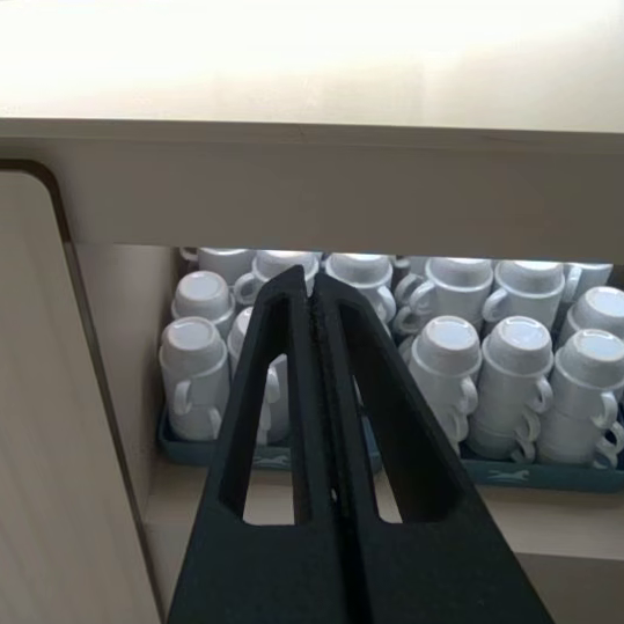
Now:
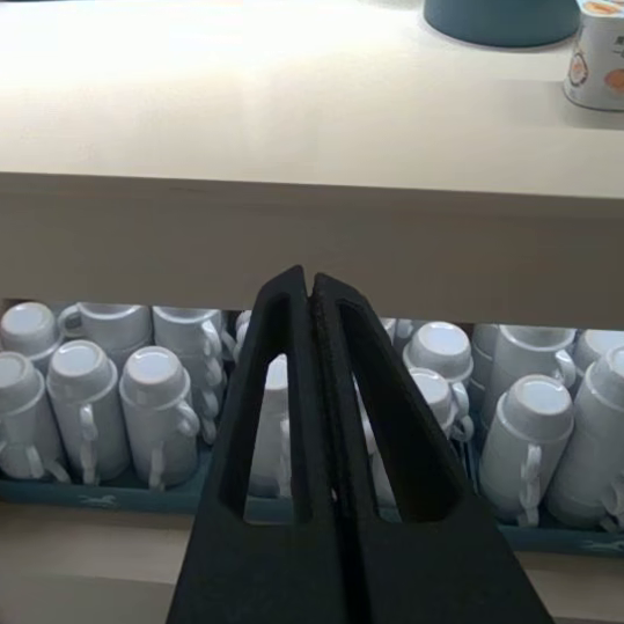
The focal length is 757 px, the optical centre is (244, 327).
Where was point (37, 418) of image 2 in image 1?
[221, 380]
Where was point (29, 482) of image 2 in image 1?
[204, 443]
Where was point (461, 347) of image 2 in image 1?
out of view
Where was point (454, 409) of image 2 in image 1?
out of view
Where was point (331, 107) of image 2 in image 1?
[593, 65]
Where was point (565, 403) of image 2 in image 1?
out of view
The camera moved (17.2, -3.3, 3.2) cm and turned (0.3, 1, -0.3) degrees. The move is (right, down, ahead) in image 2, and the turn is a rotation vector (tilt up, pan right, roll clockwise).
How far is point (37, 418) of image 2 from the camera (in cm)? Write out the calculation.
In image 1: (221, 380)
Lens distortion: small
Corrected for the turn = (221, 380) rotated by (-0.3, -1, 0.3) degrees = (207, 384)
Disparity in x = 207 − 37 = 170 px
Pixels from centre = 207 − 244 = -37 px
Depth = (focal length × move right − pixels from centre × move ahead) ÷ disparity = (757 × 17.2 − (-37) × 3.2) ÷ 170 = (13020.4 − (-118.4)) ÷ 170 = 13138.8 ÷ 170 = 77.3 cm
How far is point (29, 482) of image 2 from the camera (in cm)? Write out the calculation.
In image 1: (204, 443)
Lens distortion: small
Corrected for the turn = (204, 443) rotated by (-0.3, -1, 0.3) degrees = (190, 447)
Disparity in x = 190 − 29 = 161 px
Pixels from centre = 190 − 244 = -54 px
Depth = (focal length × move right − pixels from centre × move ahead) ÷ disparity = (757 × 17.2 − (-54) × 3.2) ÷ 161 = (13020.4 − (-172.8)) ÷ 161 = 13193.2 ÷ 161 = 81.9 cm
